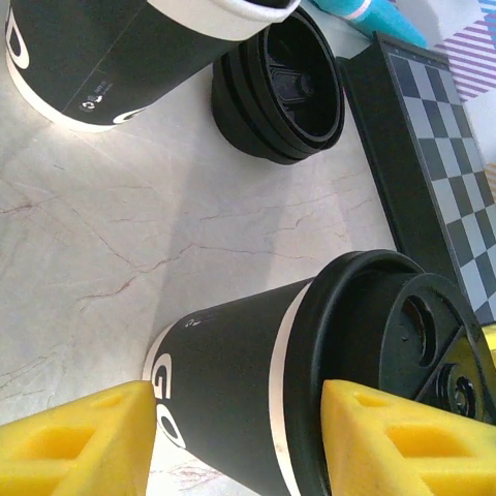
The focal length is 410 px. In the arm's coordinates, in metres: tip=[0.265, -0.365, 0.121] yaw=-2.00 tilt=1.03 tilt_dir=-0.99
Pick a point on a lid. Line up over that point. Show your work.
Lid: at (396, 341)
Spot straight below the gripper: (72, 403)
Gap right in the picture ≈ 0.028 m
Gap up in the picture ≈ 0.013 m
Picture right, in the arm's axes = (cos(yaw), sin(yaw)) = (cos(-2.00), sin(-2.00)) = (-0.416, -0.909)
Picture up, in the arm's axes = (-sin(yaw), cos(yaw)) = (0.909, -0.416)
Move = gap right · picture right + gap up · picture up = 0.028 · (-0.416, -0.909) + 0.013 · (0.909, -0.416) = (0.000, -0.031) m
Goal = tip + move = (0.265, -0.365) + (0.000, -0.031) = (0.265, -0.396) m
Length of the move = √(0.000² + (-0.031)²) = 0.031 m
Lined up to begin with (within 0.02 m)? 0.031 ≥ 0.02, so no
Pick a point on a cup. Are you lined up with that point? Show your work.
Cup: at (241, 376)
Spot straight below the gripper: (72, 403)
Gap right in the picture ≈ 0.013 m
Gap up in the picture ≈ 0.007 m
Picture right, in the arm's axes = (cos(yaw), sin(yaw)) = (cos(-2.00), sin(-2.00)) = (-0.416, -0.909)
Picture up, in the arm's axes = (-sin(yaw), cos(yaw)) = (0.909, -0.416)
Move = gap right · picture right + gap up · picture up = 0.013 · (-0.416, -0.909) + 0.007 · (0.909, -0.416) = (0.001, -0.015) m
Goal = tip + move = (0.265, -0.365) + (0.001, -0.015) = (0.266, -0.380) m
Length of the move = √(0.001² + (-0.015)²) = 0.015 m
Lined up (within 0.02 m)? 0.015 < 0.02, so yes
